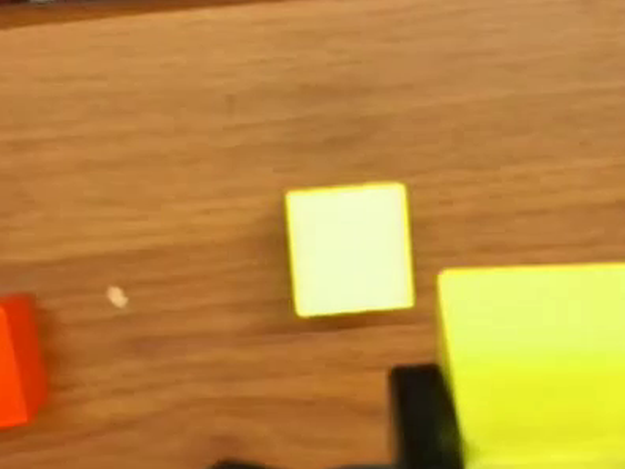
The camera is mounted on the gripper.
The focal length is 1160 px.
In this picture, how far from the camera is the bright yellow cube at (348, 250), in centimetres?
28.3 cm from the camera.

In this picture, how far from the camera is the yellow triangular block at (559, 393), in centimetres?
15.3 cm from the camera.

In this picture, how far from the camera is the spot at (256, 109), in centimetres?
31.3 cm from the camera.

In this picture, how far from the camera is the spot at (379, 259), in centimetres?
28.3 cm from the camera.

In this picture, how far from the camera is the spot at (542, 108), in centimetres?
31.2 cm from the camera.

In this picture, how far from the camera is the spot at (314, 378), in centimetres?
31.8 cm from the camera.

